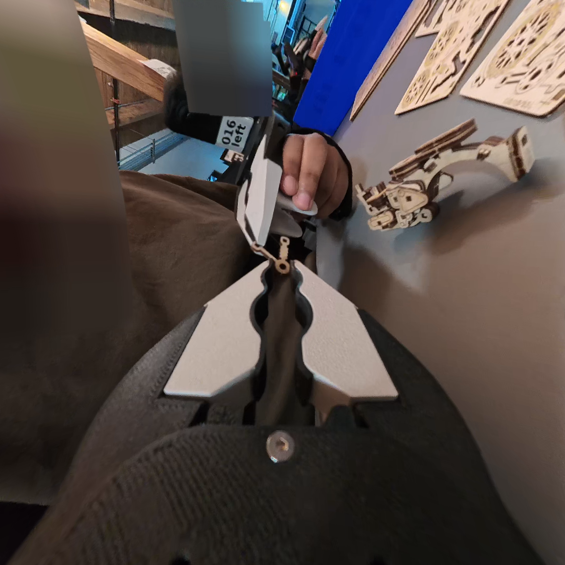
**Find the real distance, not the image one, between the blue box located at x=336, y=61 and the spot at pixel x=342, y=5.**
Looks like 69 mm.

**At what distance from the camera does the blue box located at x=336, y=61 appear?**
436 mm, roughly.

**i need the depth for the spot at pixel x=210, y=260**
I'd estimate 260 mm.

**Can you tell how far the spot at pixel x=551, y=499 is from the camera?**
It's 65 mm away.

**camera to the partly built wooden model located at x=428, y=195 distance pls**
The depth is 130 mm.

**Is it the case that the spot at pixel x=500, y=418 is closer to the camera than the spot at pixel x=397, y=336?**
yes

